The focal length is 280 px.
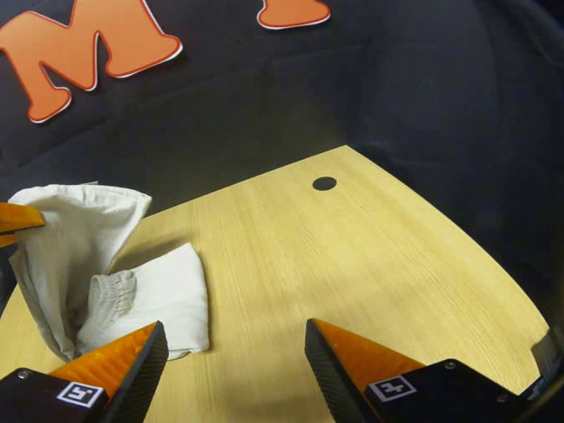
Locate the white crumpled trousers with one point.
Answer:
(85, 255)

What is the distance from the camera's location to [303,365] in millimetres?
289

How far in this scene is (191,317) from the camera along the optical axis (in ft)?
1.122

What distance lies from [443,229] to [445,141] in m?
0.294

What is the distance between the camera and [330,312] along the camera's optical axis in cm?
34.3

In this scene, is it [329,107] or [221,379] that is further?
[329,107]

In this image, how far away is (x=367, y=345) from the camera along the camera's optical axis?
114mm

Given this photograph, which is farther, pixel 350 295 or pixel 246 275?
pixel 246 275

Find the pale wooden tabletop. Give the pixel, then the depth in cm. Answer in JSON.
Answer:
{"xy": [362, 271], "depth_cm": 38.2}

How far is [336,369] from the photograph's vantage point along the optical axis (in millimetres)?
95

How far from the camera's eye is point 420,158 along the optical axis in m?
0.612

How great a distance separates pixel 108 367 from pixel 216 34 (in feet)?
1.812

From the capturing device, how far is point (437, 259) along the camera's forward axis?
35.7 centimetres

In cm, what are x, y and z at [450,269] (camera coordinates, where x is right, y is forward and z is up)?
(25.7, 33.5, -9.4)

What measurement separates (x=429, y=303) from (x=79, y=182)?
745 mm

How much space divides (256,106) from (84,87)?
0.365 m

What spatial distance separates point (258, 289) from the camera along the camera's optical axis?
40.6 cm

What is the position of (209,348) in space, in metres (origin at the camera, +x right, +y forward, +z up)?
(-0.096, 0.335, -0.229)

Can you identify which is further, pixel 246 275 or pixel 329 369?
pixel 246 275
